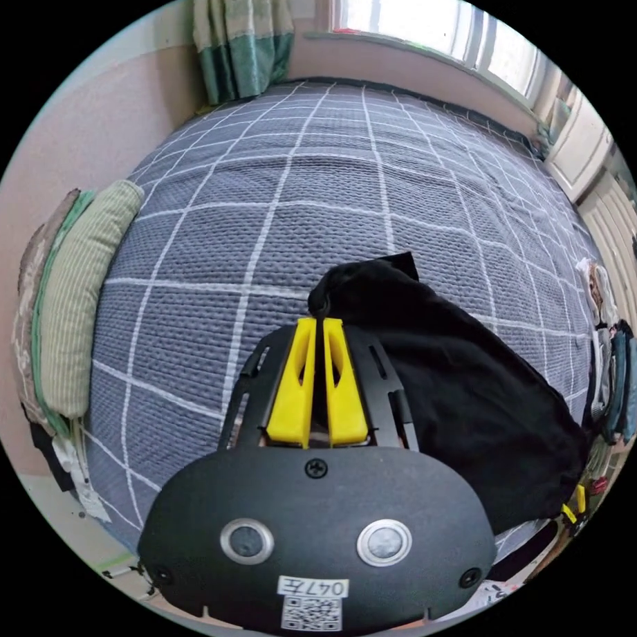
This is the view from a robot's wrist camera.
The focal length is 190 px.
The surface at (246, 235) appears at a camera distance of twenty-eight centimetres.
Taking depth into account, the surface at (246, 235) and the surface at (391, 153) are forty-two centimetres apart.
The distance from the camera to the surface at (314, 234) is twenty-eight centimetres.
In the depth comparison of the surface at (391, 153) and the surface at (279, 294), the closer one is the surface at (279, 294).
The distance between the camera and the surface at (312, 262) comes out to twenty-six centimetres.
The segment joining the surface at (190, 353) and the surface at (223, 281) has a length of eleven centimetres.
